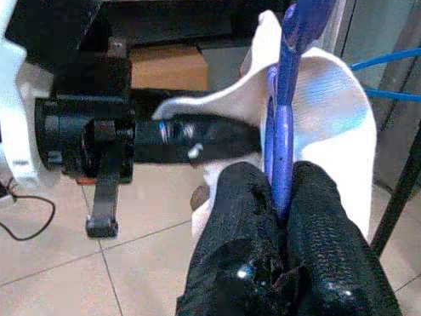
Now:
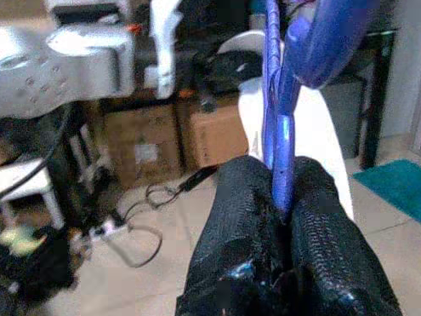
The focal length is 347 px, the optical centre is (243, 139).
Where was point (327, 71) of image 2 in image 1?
moved
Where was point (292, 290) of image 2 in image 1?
on the gripper
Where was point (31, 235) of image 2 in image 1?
out of view
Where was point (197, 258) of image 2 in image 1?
on the gripper
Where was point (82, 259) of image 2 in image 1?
out of view
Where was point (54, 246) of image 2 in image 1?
out of view
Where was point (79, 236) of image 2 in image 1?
out of view
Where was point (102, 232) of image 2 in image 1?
out of view
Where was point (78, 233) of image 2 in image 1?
out of view
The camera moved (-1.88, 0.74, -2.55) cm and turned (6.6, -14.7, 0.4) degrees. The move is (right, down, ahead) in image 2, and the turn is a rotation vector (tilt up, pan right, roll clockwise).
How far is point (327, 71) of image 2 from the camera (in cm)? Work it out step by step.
In image 1: it moved, so can't triangulate
Depth by eye ≈ 6.4 cm
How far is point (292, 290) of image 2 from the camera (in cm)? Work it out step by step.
In image 1: it moves with the camera, so can't triangulate
Depth by eye ≈ 6.0 cm
